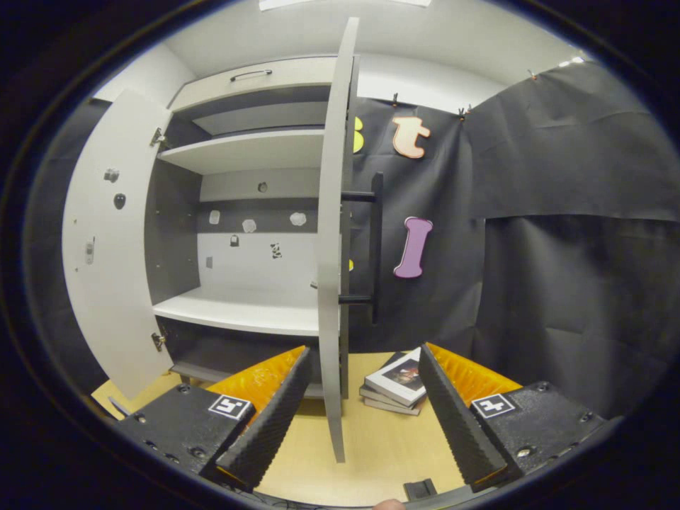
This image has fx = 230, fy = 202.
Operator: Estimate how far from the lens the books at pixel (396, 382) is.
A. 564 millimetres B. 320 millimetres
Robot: A.
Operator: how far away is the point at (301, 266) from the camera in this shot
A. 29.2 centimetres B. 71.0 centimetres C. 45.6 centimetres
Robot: B.
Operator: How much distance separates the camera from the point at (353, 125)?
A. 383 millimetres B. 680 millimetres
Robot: A.
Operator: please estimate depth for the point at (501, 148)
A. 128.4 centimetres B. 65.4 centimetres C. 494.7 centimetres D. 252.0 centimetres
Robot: B.
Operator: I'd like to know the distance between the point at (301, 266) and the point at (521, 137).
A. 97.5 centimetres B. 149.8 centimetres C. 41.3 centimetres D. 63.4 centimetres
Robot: A.
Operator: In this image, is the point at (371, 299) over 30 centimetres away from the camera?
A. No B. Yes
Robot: A.
